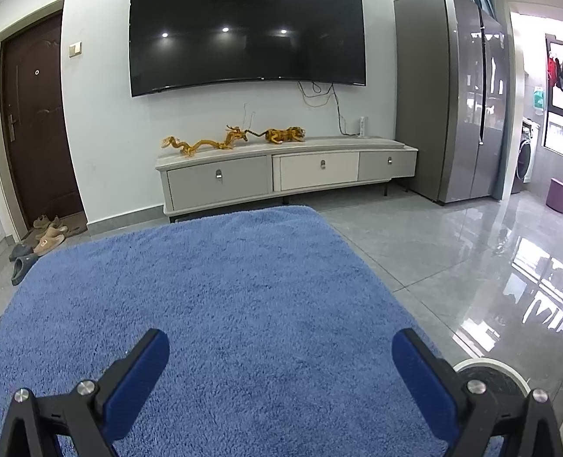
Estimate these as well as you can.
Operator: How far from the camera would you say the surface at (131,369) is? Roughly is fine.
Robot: 3 inches
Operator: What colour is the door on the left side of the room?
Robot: The door is dark brown.
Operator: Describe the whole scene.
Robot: A large fluffy blue surface fills the foreground, with gripper jaws at the bottom left and right. Behind it, a low cabinet with a golden, twisting ornament on top stands beneath a wall-mounted TV. A tall grey refrigerator is on the right, and a dark door with shoes near it is on the left.
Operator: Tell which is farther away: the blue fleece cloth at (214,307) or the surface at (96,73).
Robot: The surface at (96,73)
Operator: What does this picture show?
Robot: It shows a living room seen from between two gripper jaws, with a soft covering in front and a TV on the far wall.
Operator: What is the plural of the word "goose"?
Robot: Geese
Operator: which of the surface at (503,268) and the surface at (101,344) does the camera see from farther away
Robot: The surface at (503,268)
